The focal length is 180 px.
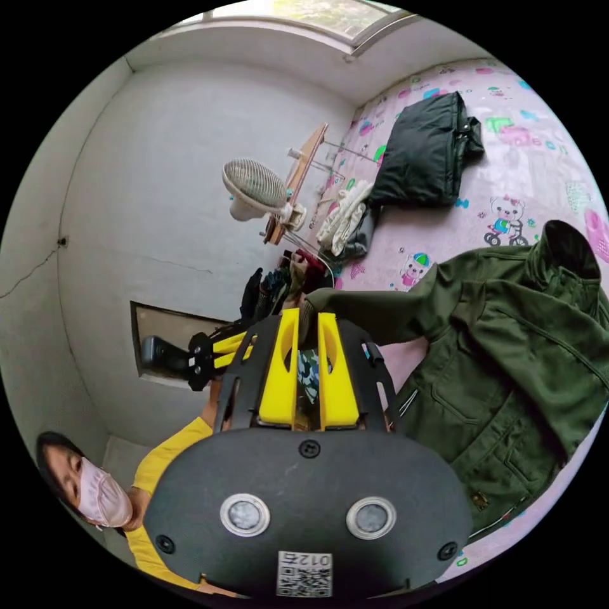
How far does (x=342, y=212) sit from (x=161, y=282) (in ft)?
4.205

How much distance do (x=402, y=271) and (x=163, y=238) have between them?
54.75 inches

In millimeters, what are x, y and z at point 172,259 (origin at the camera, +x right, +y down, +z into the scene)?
(-942, -360, 1003)

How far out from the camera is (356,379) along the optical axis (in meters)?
0.072

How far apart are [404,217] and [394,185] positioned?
112 mm

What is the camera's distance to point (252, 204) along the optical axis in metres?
0.415

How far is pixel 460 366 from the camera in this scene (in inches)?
10.55

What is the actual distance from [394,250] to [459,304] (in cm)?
30.0

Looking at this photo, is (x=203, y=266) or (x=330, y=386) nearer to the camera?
(x=330, y=386)

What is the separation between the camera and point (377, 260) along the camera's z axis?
58.1cm

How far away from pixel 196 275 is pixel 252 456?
136.3 centimetres

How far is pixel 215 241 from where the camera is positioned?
1.073 meters

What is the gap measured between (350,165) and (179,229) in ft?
3.967

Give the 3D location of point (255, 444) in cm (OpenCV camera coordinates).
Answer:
(-1.5, 4.0, 4.3)

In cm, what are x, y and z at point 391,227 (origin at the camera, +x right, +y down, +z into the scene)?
(29.7, -29.1, 54.2)

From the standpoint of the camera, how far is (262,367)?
76mm

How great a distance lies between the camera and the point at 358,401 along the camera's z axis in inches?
2.48

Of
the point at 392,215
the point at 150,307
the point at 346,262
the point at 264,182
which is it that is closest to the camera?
the point at 264,182

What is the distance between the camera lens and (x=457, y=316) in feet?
0.921

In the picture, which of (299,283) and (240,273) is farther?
(240,273)

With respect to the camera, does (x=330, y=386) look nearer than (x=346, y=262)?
Yes

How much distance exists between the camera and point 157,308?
43.35 inches

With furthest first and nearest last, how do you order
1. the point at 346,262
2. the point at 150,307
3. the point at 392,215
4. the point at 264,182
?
the point at 150,307, the point at 346,262, the point at 392,215, the point at 264,182
